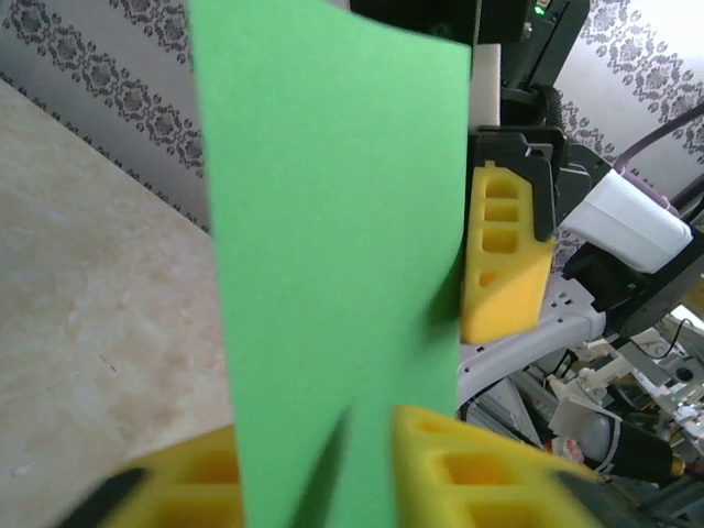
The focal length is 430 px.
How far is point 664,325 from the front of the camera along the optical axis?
505 millimetres

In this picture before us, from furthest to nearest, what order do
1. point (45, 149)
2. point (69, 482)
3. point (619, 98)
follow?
point (619, 98) → point (45, 149) → point (69, 482)

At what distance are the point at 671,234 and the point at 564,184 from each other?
0.186 m

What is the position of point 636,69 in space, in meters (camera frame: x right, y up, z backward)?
(0.413, 0.280, -0.606)

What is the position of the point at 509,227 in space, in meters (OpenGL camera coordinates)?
(0.052, 0.013, -0.137)

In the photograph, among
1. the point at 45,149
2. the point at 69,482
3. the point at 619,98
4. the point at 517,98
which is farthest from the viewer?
the point at 619,98

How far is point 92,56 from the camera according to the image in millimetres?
675

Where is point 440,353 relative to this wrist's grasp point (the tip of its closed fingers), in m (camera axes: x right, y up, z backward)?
(0.029, 0.008, -0.040)

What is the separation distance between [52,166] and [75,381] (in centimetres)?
32.9

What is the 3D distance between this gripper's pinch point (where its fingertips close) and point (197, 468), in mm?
37

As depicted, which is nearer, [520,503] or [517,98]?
[520,503]

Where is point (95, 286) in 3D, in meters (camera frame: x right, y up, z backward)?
(-0.266, -0.020, -0.458)

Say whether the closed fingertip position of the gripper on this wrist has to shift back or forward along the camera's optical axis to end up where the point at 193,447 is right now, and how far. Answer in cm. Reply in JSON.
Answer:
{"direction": "back", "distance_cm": 2.3}

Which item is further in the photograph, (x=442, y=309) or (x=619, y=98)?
(x=619, y=98)

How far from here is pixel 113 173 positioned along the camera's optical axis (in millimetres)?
639

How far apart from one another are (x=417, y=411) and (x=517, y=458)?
0.022 m

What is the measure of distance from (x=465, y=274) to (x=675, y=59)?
27.50 inches

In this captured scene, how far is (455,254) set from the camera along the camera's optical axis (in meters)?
0.135

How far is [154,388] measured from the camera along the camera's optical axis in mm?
417

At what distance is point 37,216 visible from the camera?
47.7 cm

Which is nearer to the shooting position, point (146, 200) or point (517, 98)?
point (517, 98)

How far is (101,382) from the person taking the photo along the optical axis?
38.3 centimetres

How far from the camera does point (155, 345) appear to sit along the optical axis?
1.495ft

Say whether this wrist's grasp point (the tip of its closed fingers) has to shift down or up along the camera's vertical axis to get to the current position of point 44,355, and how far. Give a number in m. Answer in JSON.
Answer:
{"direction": "down", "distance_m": 0.041}

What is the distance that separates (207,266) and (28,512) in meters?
0.379

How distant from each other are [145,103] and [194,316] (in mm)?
389

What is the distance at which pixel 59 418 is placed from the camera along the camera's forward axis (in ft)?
1.107
